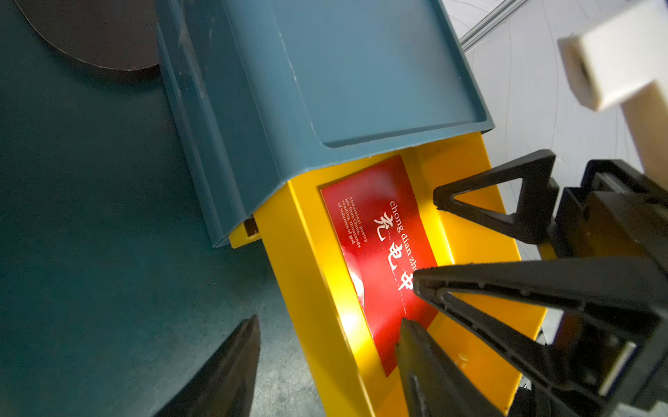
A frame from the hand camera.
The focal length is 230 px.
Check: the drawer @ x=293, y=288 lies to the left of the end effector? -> yes
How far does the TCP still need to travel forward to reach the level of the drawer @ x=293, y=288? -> 0.024 m
